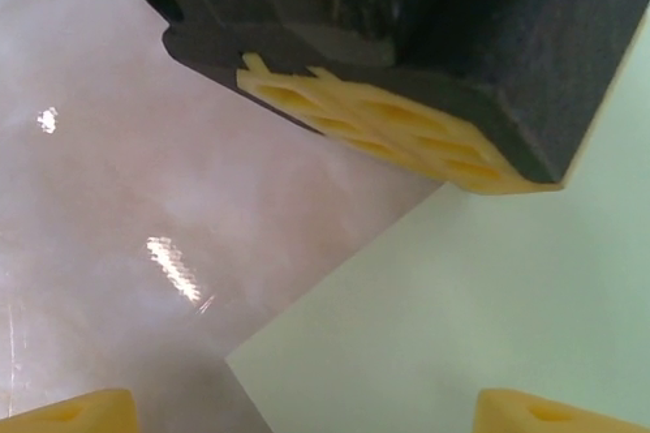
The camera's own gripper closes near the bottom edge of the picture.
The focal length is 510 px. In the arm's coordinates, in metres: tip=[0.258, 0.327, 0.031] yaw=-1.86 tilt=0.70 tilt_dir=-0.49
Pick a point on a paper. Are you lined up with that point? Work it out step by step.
Paper: at (577, 296)
Going straight down, the gripper lands at: (289, 397)
Gap right in the image ≈ 0.075 m
Gap up in the image ≈ 0.023 m
Image right, in the arm's axes = (cos(yaw), sin(yaw)) = (cos(-1.86), sin(-1.86)) = (-0.285, -0.958)
Image up, in the arm's axes = (-sin(yaw), cos(yaw)) = (0.958, -0.285)
Move = gap right × image right + gap up × image up = 0.075 × (-0.285, -0.958) + 0.023 × (0.958, -0.285) = (0.001, -0.078) m
Goal = tip + move = (0.258, 0.327) + (0.001, -0.078) = (0.259, 0.249) m
Length of the move = √(0.001² + (-0.078)²) = 0.078 m
Lined up (within 0.02 m)? 0.078 ≥ 0.02, so no
